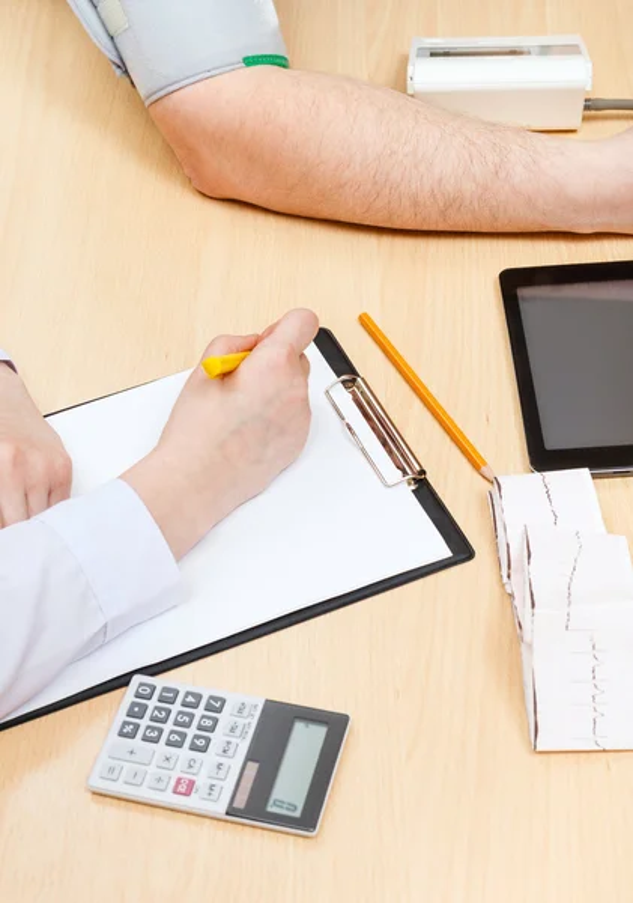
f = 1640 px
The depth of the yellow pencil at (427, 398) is 43.0 inches.
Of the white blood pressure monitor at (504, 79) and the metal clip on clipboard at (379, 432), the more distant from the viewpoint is the white blood pressure monitor.
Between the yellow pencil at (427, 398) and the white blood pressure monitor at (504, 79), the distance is 12.3 inches.
